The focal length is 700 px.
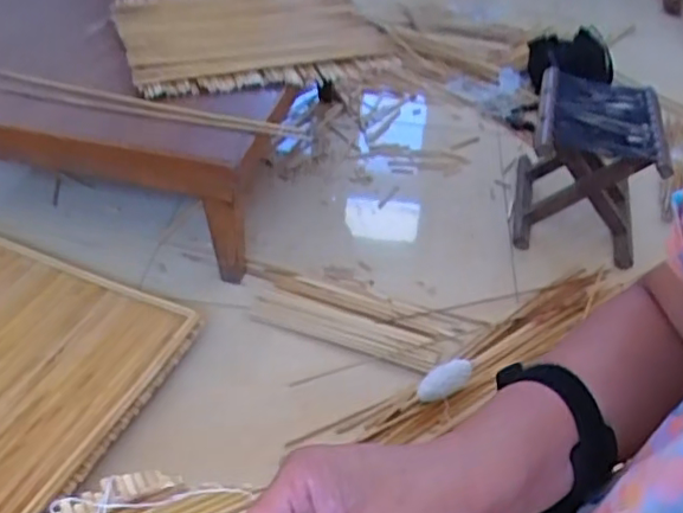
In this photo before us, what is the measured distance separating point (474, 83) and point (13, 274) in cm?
107.6

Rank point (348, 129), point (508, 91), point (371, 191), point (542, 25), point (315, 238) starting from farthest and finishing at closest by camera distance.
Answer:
point (542, 25)
point (508, 91)
point (348, 129)
point (371, 191)
point (315, 238)

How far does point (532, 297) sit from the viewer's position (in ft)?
3.508

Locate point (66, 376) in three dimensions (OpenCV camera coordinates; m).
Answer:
(-0.337, 0.147, 0.872)

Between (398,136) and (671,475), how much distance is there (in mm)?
1224

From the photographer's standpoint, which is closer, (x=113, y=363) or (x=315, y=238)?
(x=113, y=363)

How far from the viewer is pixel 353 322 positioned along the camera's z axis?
1.003 meters

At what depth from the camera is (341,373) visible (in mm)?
934

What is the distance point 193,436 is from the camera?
855 mm

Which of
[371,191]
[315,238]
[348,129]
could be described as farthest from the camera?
[348,129]

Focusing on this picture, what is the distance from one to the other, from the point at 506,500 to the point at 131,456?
2.012 feet

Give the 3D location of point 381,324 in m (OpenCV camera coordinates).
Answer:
(0.058, 0.096, 1.003)

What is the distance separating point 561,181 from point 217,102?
628 millimetres

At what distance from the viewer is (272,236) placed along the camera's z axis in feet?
3.689

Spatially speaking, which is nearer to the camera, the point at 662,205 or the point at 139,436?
the point at 139,436

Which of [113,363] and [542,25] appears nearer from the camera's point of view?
[113,363]

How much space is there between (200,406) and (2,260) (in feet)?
1.253

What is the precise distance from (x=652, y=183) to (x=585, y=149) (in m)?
0.191

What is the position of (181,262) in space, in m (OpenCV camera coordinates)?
(-0.245, 0.009, 1.080)

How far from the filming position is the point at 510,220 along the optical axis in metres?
1.218

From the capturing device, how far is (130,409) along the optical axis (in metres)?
0.854

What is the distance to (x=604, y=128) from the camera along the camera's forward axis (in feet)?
3.766

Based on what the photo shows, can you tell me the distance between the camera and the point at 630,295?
0.423 meters
